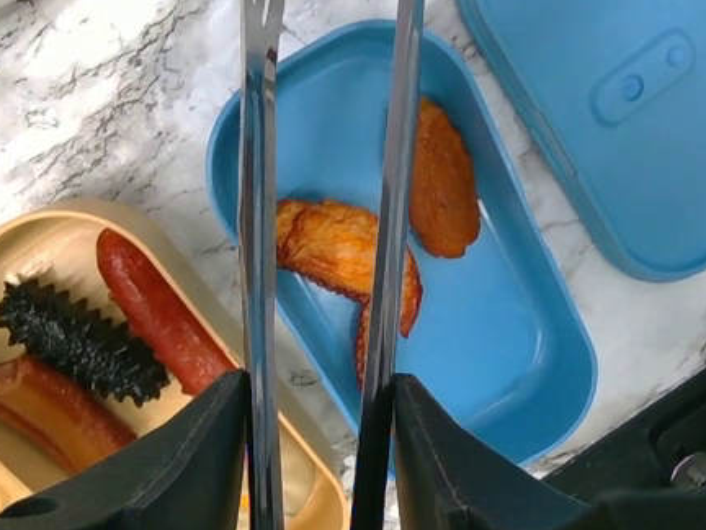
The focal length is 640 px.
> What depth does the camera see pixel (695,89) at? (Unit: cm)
27.4 cm
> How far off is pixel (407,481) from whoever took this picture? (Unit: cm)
10.6 cm
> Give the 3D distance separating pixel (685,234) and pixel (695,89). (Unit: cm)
6.3 cm
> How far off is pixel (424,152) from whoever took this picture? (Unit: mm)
254 mm
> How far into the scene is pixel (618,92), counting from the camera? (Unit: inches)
10.6 in
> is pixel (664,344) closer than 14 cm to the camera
nope
